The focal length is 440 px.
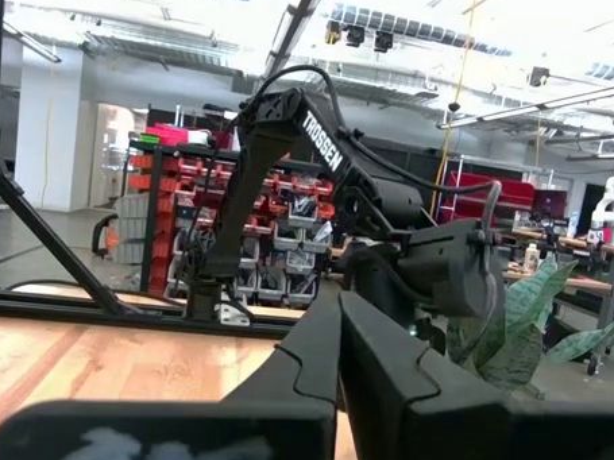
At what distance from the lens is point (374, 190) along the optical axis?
0.397m

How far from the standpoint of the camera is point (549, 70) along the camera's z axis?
163.49 inches

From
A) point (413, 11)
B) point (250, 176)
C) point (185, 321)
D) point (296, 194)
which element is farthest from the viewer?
point (413, 11)

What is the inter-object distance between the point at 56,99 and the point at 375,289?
5.155 metres

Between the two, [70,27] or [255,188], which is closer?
[255,188]

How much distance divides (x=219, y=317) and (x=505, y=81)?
459.1 cm

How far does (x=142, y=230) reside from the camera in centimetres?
253.1

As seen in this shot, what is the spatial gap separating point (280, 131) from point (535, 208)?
3811mm

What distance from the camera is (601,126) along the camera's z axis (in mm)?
4736

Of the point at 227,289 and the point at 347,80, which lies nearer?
the point at 227,289

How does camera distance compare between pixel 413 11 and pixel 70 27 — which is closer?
pixel 413 11

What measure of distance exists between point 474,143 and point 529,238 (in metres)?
1.861

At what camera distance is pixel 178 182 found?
235.4 cm

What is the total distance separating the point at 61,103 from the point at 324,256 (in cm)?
379.0

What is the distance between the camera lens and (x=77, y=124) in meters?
4.564

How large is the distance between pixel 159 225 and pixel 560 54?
3.846 metres

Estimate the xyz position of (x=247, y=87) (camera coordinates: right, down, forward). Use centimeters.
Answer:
(-65.2, -155.8, 473.7)

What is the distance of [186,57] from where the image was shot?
4.553 metres

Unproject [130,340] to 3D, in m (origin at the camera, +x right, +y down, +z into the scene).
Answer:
(-0.265, 0.166, 0.639)

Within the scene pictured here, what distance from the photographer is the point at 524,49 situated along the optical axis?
157.12 inches

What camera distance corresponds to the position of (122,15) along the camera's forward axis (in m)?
4.037

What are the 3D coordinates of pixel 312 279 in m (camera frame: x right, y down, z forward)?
(0.026, 0.266, 2.315)

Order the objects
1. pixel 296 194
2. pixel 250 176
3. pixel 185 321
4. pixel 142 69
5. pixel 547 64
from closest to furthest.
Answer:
1. pixel 250 176
2. pixel 185 321
3. pixel 296 194
4. pixel 547 64
5. pixel 142 69
